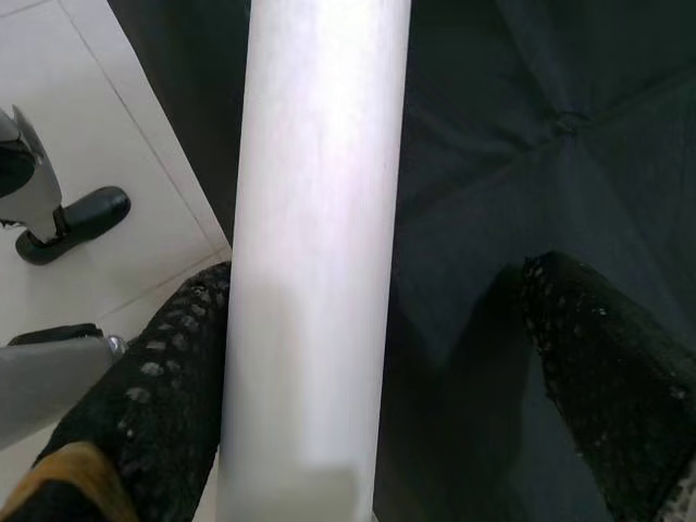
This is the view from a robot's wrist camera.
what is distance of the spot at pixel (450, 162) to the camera 109 millimetres
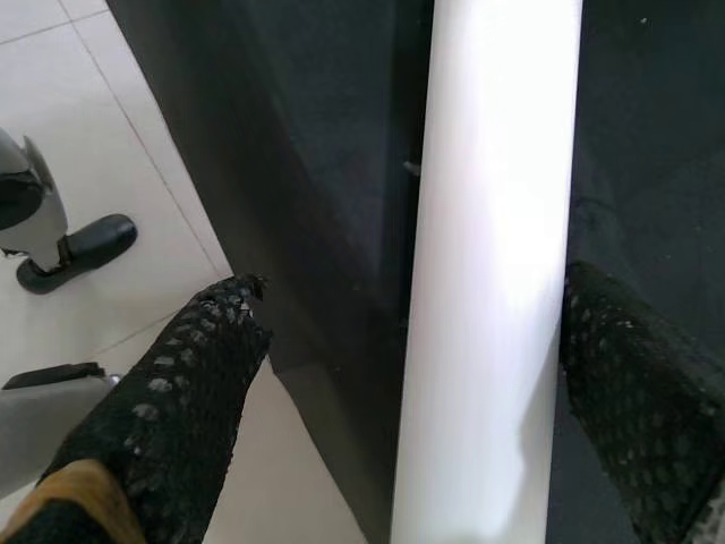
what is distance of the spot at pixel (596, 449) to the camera 78 millimetres
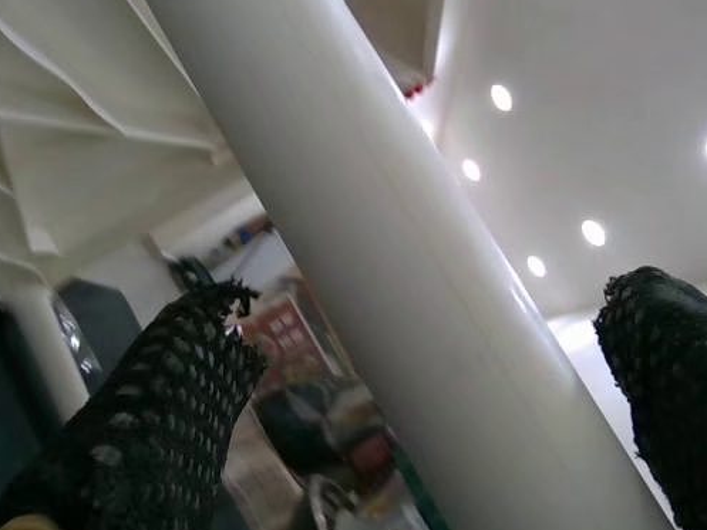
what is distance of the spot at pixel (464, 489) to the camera 77 millimetres
